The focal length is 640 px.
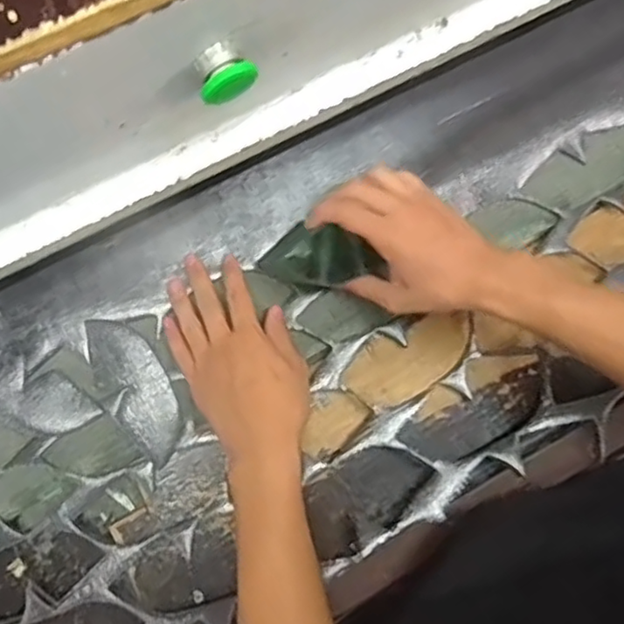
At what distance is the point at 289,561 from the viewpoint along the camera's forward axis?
458 mm

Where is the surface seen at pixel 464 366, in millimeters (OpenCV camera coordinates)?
(129, 44, 595)

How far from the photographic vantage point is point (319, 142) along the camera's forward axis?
59.6 centimetres

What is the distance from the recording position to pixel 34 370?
543 mm

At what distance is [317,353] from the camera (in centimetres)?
57.9

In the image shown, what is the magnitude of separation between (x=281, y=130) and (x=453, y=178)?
7.36 inches

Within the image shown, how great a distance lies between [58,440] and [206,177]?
259mm

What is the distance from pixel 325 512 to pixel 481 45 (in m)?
0.417

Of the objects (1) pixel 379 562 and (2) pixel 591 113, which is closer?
(1) pixel 379 562

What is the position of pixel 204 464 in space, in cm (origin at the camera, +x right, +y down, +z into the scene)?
(-9.4, 12.7, 56.0)

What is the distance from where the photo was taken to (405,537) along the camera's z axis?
1.755ft

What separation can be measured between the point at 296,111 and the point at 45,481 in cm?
37.3

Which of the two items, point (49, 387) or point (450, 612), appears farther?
point (49, 387)

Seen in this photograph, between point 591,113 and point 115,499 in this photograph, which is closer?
point 115,499

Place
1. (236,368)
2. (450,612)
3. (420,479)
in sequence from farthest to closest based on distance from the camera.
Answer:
1. (420,479)
2. (236,368)
3. (450,612)

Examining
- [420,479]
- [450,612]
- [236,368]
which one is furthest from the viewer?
[420,479]

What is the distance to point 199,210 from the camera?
0.567 metres

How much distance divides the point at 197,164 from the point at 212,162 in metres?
0.012

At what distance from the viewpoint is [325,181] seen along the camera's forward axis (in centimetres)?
58.5

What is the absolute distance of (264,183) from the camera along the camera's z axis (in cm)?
58.2

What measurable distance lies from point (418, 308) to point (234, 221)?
0.587 feet

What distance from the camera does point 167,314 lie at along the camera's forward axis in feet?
1.830

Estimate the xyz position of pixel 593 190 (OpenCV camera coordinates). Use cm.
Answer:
(25.9, -11.6, 62.7)
